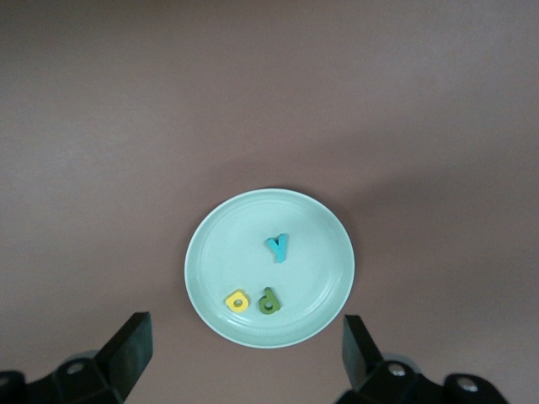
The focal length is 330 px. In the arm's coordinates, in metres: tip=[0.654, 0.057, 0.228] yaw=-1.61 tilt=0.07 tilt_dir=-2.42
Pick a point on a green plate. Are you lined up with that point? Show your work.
Green plate: pixel (328, 252)
Going straight down, the gripper lands at: (251, 222)
Error right in the image: about 0.092 m
Error up in the image: about -0.040 m
Image right, in the arm's axes = (cos(yaw), sin(yaw)) = (cos(-1.61), sin(-1.61)) = (-0.039, -0.999)
Image up, in the arm's axes = (-sin(yaw), cos(yaw)) = (0.999, -0.039)
Move = error right * image right + error up * image up = 0.092 * (-0.039, -0.999) + (-0.040) * (0.999, -0.039) = (-0.044, -0.090) m
New position = tip + move = (0.654, 0.057) + (-0.044, -0.090) = (0.610, -0.033) m
Distance to move = sqrt((-0.044)^2 + (-0.090)^2) = 0.100 m
Lined up (within 0.02 m)? 0.100 >= 0.02, so no
